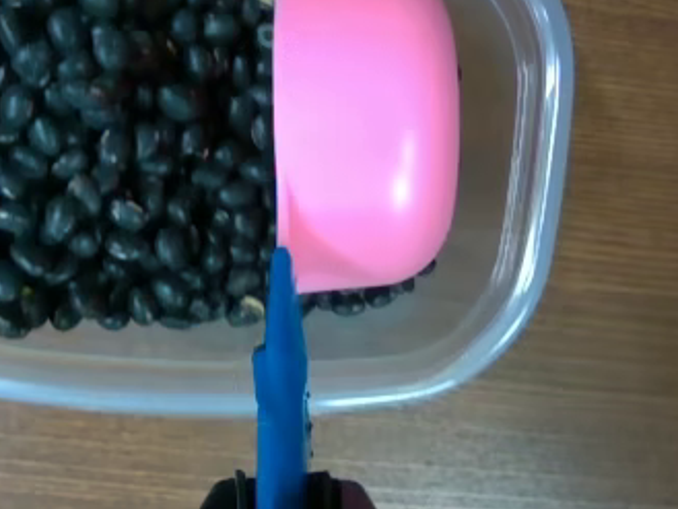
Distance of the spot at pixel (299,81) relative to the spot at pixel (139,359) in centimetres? Around 7.4 centimetres
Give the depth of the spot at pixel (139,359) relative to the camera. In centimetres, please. Around 15.3 centimetres
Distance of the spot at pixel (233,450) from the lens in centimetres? Around 22.8 centimetres
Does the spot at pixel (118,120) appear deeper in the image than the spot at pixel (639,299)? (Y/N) N
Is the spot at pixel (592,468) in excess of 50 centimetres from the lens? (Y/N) N
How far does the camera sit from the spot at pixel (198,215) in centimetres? Around 16.8 centimetres
